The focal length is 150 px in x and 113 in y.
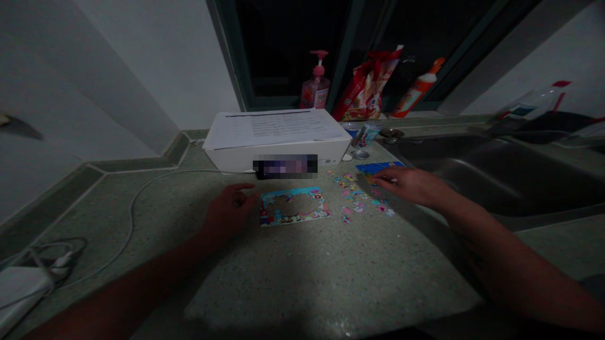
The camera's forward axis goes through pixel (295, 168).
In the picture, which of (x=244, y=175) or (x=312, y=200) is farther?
(x=244, y=175)

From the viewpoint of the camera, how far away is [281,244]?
0.279 metres

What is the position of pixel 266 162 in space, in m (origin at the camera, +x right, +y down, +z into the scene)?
(-0.074, -0.022, 0.379)

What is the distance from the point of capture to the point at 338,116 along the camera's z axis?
582 mm

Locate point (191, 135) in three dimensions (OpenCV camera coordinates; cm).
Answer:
(-35.8, -15.7, 50.7)

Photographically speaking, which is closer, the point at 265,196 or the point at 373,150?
the point at 265,196

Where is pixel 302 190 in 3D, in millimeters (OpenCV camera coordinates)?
(20, 71, 375)

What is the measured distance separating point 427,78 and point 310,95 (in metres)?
0.412

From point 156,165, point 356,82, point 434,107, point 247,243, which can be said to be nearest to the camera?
point 247,243

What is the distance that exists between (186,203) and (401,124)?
0.891m

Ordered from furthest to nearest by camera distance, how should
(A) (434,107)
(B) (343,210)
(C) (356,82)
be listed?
(A) (434,107) → (C) (356,82) → (B) (343,210)

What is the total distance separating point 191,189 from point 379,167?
53.7 centimetres

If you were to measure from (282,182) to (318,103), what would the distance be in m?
0.385

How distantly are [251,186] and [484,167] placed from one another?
929 millimetres

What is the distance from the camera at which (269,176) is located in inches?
14.90

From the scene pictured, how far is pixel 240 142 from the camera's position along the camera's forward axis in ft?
1.087

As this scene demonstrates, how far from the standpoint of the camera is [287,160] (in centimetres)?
38.1

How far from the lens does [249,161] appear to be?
0.375m

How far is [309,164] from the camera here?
38.6cm

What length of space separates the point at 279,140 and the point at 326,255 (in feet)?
1.064

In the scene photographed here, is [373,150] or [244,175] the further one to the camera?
[373,150]

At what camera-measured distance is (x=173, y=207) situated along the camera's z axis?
337 millimetres

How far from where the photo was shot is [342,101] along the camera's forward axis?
1.798ft
